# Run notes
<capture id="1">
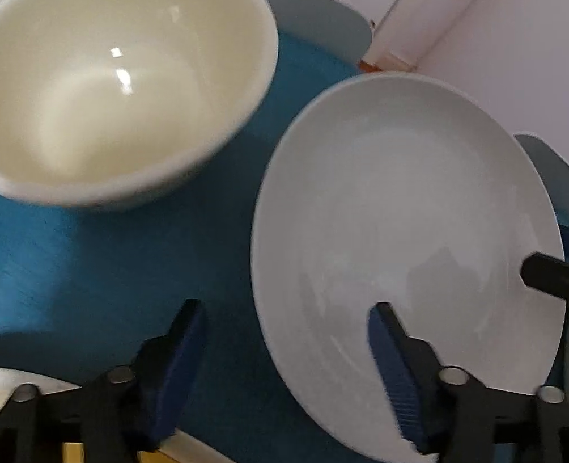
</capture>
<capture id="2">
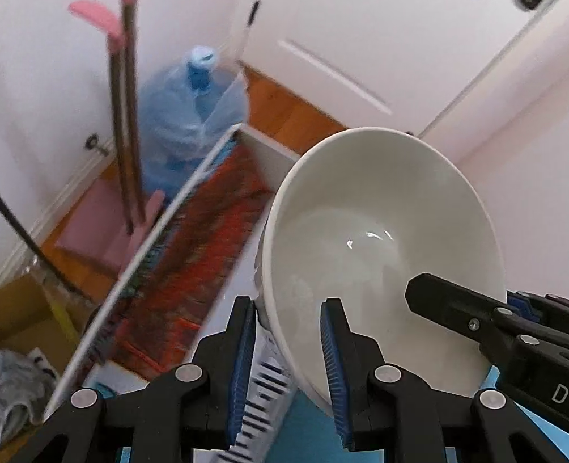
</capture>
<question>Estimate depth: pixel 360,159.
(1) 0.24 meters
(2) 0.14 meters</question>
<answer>(2) 0.14 meters</answer>
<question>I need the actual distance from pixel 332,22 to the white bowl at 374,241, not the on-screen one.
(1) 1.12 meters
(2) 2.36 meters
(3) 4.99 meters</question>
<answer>(1) 1.12 meters</answer>
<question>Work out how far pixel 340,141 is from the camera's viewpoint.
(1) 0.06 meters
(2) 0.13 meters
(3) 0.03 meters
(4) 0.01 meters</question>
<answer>(2) 0.13 meters</answer>
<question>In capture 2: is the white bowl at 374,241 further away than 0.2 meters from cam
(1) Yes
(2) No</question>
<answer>(2) No</answer>
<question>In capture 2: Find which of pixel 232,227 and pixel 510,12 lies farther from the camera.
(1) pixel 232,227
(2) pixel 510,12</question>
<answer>(2) pixel 510,12</answer>
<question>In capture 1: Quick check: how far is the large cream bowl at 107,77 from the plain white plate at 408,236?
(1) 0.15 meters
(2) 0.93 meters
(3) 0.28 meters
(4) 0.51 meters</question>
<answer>(1) 0.15 meters</answer>
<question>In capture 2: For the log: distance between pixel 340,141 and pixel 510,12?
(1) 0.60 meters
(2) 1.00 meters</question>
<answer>(2) 1.00 meters</answer>
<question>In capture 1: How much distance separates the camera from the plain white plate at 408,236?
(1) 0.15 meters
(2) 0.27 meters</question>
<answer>(1) 0.15 meters</answer>
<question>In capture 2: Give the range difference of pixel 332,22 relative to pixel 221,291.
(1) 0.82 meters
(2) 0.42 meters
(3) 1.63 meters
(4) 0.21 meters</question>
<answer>(1) 0.82 meters</answer>
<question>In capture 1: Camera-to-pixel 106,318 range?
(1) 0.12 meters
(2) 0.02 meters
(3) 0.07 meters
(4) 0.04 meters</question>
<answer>(1) 0.12 meters</answer>
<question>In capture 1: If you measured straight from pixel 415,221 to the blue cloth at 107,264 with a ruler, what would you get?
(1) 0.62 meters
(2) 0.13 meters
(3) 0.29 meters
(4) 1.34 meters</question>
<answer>(2) 0.13 meters</answer>
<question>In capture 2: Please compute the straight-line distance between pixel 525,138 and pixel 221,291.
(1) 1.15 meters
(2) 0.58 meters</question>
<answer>(1) 1.15 meters</answer>
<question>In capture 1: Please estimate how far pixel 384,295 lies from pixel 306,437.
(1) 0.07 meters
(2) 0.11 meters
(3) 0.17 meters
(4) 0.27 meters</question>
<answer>(1) 0.07 meters</answer>
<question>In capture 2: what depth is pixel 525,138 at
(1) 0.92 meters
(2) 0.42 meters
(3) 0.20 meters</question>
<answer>(1) 0.92 meters</answer>
